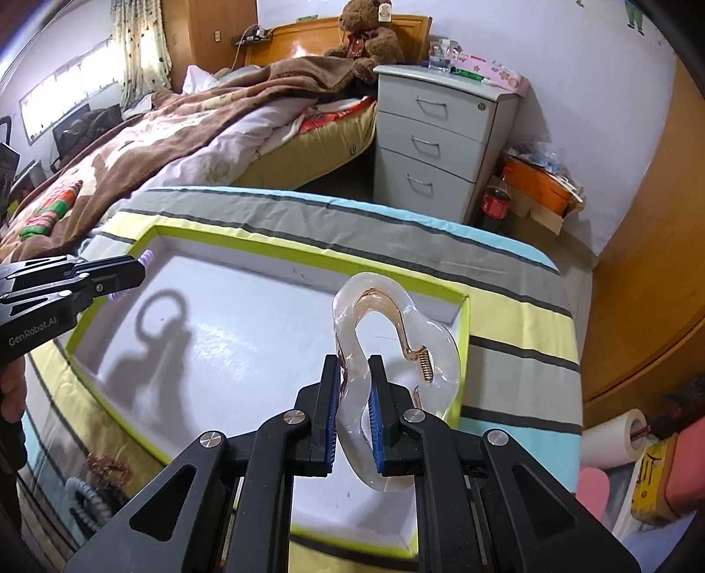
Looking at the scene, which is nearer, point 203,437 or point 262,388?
point 203,437

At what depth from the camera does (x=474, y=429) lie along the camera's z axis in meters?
0.139

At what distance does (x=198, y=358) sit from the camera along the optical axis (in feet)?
0.536

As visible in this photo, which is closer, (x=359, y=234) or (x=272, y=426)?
(x=272, y=426)

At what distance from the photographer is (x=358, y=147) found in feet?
2.762

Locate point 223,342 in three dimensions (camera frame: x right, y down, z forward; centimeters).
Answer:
(-8.8, 3.2, 17.2)

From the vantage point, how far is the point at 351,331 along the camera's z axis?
110 mm

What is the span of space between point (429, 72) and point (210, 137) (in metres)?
0.703

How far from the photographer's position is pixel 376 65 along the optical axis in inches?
26.56

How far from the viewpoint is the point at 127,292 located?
18.7 cm

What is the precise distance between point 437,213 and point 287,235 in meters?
0.806

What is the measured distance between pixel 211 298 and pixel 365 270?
0.398 feet

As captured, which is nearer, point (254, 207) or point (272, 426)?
point (272, 426)

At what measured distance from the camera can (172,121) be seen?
786mm

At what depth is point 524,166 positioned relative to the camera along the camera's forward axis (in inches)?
29.61

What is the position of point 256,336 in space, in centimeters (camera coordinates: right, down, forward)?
(-6.4, 2.8, 17.5)

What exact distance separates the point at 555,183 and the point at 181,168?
1.139 m

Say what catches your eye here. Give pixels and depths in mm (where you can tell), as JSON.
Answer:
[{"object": "gold spring", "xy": [426, 364], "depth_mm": 105}, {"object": "grey spiral tie", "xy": [86, 498]}, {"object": "brown ornament", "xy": [108, 470]}, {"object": "bed", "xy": [176, 132], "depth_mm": 653}]
